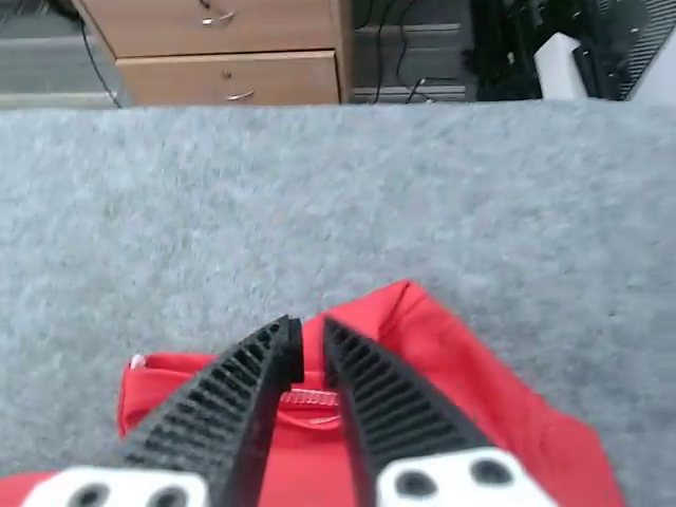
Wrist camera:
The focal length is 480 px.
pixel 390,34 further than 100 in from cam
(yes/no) No.
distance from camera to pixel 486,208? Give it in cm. ~22.8 cm.
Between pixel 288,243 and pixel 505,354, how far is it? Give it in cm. ~11.1 cm.
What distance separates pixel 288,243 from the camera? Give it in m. ~0.239 m.
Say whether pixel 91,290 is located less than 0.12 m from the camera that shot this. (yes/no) No.
